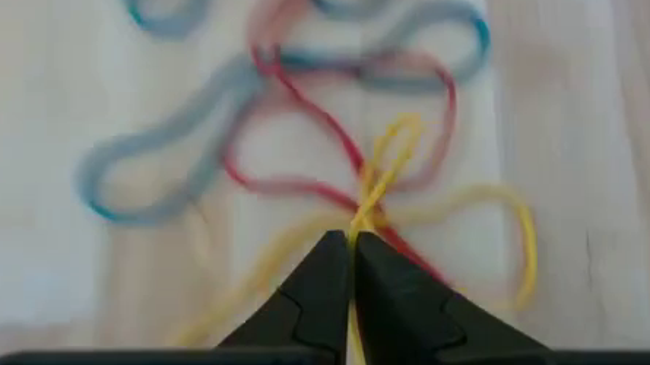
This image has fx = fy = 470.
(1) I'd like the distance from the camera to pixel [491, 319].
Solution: Around 6.7 cm
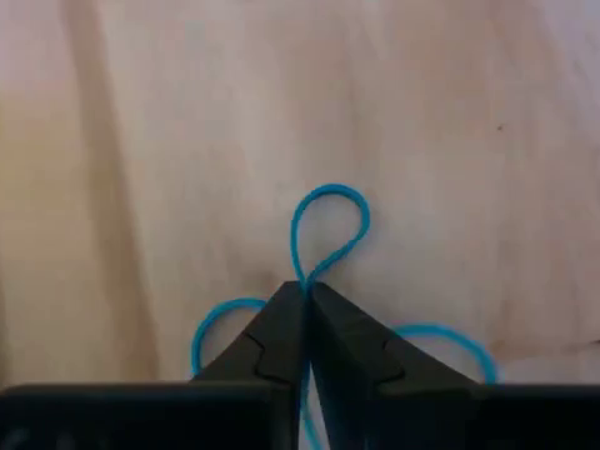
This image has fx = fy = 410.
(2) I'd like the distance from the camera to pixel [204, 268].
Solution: Around 11.3 cm
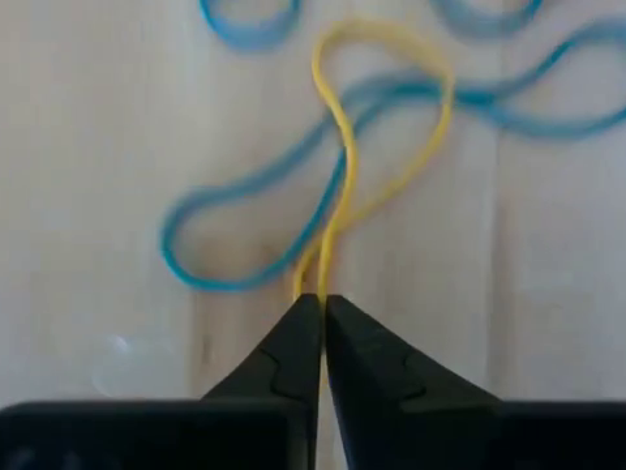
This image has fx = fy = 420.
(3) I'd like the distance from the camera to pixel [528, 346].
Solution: Around 12.6 cm
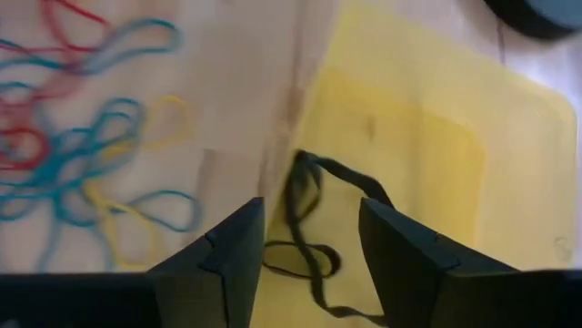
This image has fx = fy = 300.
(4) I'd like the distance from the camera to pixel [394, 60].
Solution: Around 27.1 cm
